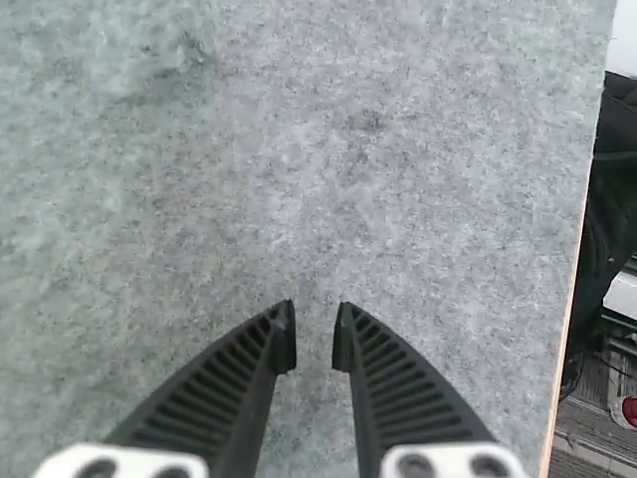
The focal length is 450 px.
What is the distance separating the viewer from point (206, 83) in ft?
0.604

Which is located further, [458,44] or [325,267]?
[458,44]

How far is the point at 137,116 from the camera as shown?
6.84 inches

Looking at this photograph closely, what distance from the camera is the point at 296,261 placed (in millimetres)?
164

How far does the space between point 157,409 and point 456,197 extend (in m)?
0.139

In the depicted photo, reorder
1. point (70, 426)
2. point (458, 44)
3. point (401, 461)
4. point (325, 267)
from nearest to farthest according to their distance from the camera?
point (401, 461)
point (70, 426)
point (325, 267)
point (458, 44)

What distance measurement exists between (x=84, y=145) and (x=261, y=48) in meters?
0.083

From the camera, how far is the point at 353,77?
0.198 meters

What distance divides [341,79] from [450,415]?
15.2 cm

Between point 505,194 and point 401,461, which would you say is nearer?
point 401,461

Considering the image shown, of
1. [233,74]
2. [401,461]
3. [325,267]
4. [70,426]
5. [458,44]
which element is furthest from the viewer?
[458,44]

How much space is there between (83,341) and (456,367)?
0.409 ft

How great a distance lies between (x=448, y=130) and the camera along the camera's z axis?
19.6cm

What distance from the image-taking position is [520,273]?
0.176 meters

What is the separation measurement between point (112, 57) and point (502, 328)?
0.185m

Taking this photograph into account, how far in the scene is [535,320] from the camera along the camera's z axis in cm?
17.1

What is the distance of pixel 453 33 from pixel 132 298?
0.606 feet

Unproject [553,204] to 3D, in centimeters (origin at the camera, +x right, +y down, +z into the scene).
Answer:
(9.5, -1.5, 19.0)

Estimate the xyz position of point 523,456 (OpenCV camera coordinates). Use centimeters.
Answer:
(6.6, 7.4, 15.4)

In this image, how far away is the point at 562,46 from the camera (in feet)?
0.739

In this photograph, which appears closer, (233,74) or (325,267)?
(325,267)

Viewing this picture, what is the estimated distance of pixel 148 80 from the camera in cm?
18.0

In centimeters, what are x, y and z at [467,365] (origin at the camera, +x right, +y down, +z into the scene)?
(4.9, 4.5, 16.1)
